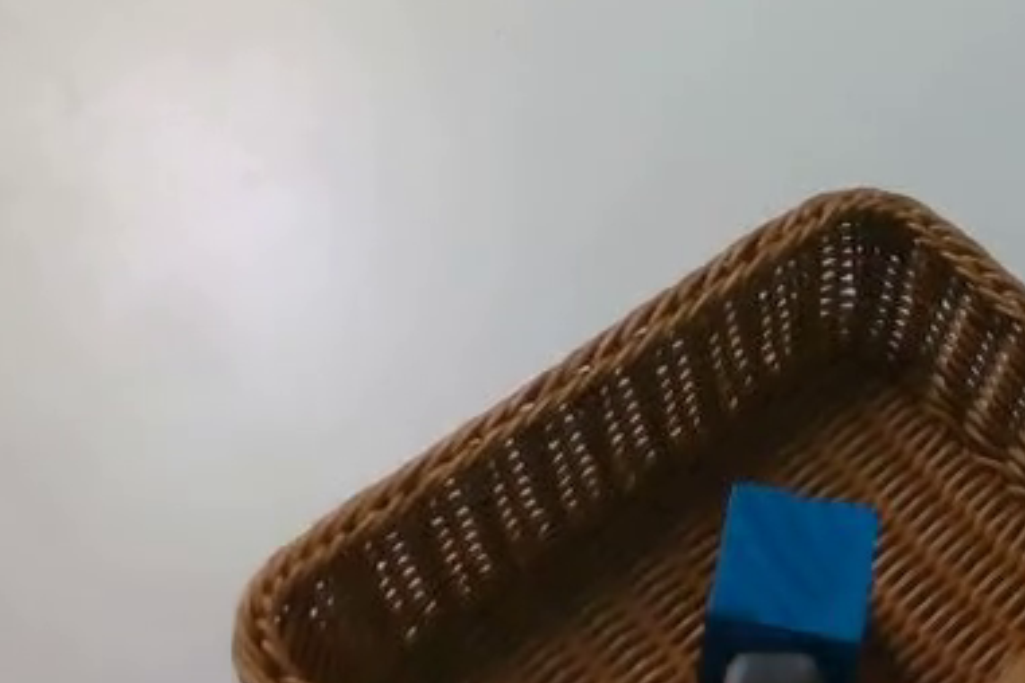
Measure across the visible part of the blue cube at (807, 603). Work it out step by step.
Real size: about 4.9 cm
Edge pixels: (714, 584), (867, 615)
Apparent size = sqrt((867 - 714)^2 + (615 - 584)^2) = 156 px
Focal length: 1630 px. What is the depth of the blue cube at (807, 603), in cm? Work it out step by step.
Distance from the camera = focal length * real size / apparent size = 1630 * 4.9 / 156 = 51.2 cm
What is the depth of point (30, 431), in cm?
59.9
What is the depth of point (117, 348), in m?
0.624
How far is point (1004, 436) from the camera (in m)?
0.620
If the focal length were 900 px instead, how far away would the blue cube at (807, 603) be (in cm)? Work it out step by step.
Distance from the camera = focal length * real size / apparent size = 900 * 4.9 / 156 = 28.3 cm
